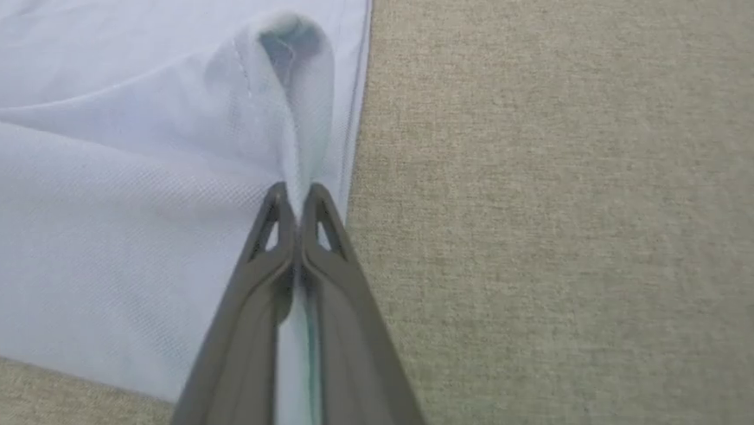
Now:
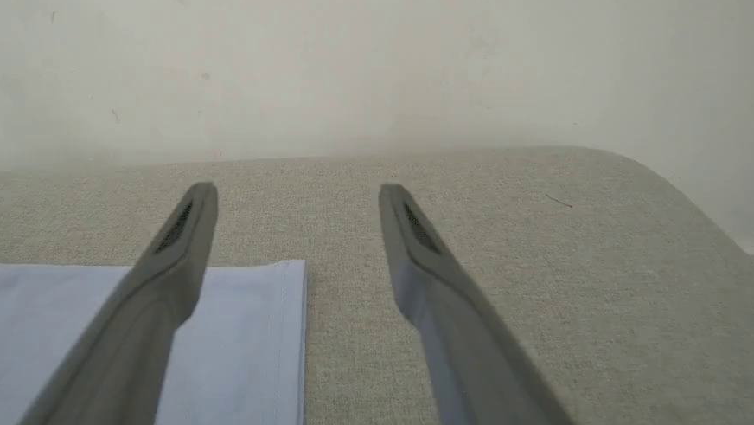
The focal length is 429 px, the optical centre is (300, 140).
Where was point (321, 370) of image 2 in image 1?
[358, 126]
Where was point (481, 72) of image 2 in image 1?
out of view
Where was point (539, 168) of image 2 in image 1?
out of view
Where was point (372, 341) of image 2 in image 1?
[427, 98]
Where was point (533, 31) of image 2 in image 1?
out of view
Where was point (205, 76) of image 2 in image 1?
out of view
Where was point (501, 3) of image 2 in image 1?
out of view
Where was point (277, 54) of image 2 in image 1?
out of view
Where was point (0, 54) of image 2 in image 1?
out of view
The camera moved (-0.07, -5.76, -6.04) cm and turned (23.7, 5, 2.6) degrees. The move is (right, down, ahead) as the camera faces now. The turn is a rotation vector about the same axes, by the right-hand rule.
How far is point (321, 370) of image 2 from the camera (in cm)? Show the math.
In image 1: (358, 126)
Lens distortion: small
Corrected for the turn = (358, 126) rotated by (-23.7, -5, -2.6) degrees = (326, 309)
Shift in y = 309 - 370 = -61 px
Pixels from centre = 309 - 140 = 169 px
Depth = (focal length * move down - pixels from centre * move ahead) / shift = (429 * (-5.76) - 169 * (-6.04)) / (-61) = (-2471.04 - (-1020.76)) / (-61) = -1450.28 / (-61) = 23.8 cm
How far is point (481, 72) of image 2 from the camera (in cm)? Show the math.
In image 1: out of view, so can't triangulate
Depth by eye: about 49.0 cm
